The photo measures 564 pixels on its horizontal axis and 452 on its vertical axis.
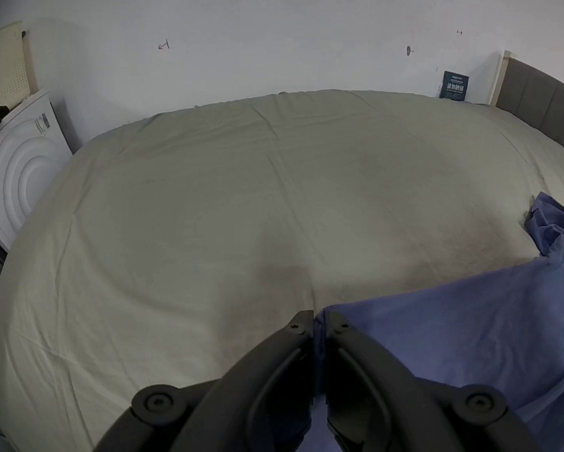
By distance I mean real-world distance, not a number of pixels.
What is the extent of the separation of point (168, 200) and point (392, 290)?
13.87 inches

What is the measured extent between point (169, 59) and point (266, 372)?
1.001 m

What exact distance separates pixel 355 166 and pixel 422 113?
421mm

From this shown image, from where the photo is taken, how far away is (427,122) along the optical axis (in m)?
0.478

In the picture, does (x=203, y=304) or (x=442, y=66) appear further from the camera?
(x=442, y=66)

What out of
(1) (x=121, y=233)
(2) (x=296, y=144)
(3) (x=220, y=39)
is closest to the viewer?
(1) (x=121, y=233)

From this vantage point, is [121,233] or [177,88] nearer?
[121,233]

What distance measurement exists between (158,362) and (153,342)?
2.4 cm

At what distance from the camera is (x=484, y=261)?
0.681 ft

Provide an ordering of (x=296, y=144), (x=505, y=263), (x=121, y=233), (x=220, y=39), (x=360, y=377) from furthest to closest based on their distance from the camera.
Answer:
(x=220, y=39) > (x=296, y=144) > (x=121, y=233) > (x=505, y=263) > (x=360, y=377)

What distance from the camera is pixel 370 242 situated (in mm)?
254

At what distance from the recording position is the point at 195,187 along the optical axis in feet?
1.177

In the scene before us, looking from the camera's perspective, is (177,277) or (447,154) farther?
(447,154)

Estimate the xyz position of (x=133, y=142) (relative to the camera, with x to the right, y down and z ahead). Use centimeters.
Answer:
(-46.3, -24.2, 56.1)

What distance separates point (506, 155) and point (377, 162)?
1.391 feet

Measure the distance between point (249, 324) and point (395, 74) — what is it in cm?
103.7

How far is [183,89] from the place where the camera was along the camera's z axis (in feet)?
2.422

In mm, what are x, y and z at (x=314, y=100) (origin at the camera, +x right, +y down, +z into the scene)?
(91, -395, 624)

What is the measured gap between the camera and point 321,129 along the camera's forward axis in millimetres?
462

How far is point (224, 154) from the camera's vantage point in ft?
1.392

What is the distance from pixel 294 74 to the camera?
2.400 feet

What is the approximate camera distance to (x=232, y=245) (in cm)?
27.3

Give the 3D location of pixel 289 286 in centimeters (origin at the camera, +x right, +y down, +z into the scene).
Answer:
(0.6, 6.4, 23.0)
